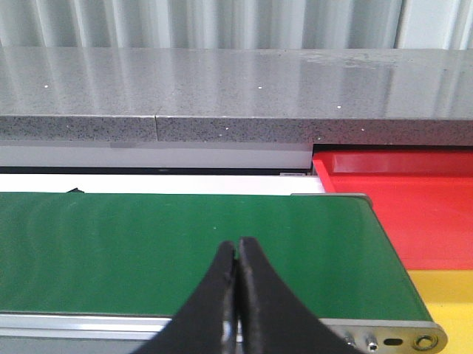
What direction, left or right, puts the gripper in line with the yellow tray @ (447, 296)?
Right
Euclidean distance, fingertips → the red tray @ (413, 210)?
About 40.6 centimetres
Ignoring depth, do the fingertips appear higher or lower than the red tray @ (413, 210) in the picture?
Lower
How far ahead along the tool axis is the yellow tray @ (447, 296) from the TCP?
About 16.9 centimetres
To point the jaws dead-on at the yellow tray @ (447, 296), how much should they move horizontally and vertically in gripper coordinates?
18.5 centimetres to the right; 15.0 centimetres down
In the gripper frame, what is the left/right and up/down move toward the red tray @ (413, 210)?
21.8 centimetres to the right; 13.9 centimetres down
